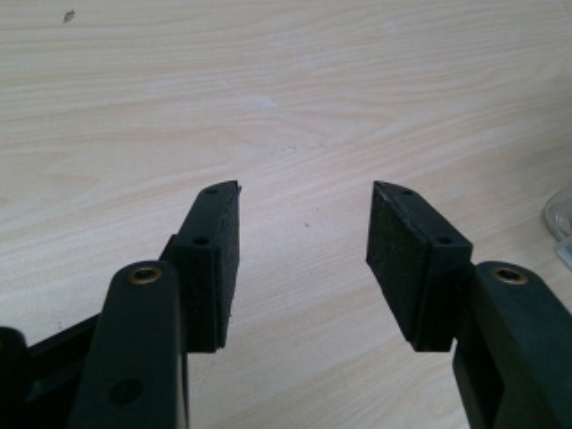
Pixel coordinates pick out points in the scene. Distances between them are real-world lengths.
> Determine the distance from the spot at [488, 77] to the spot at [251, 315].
~30.4 cm
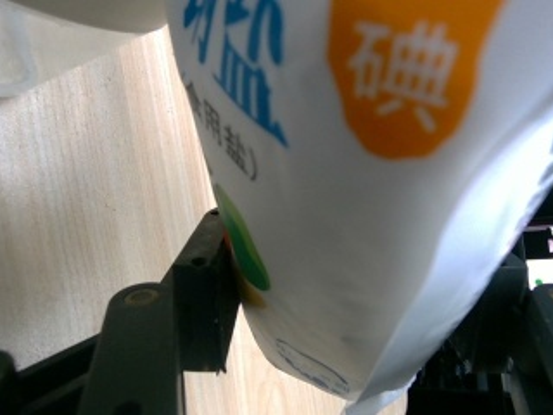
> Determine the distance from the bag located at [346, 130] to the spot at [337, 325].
~3.9 cm
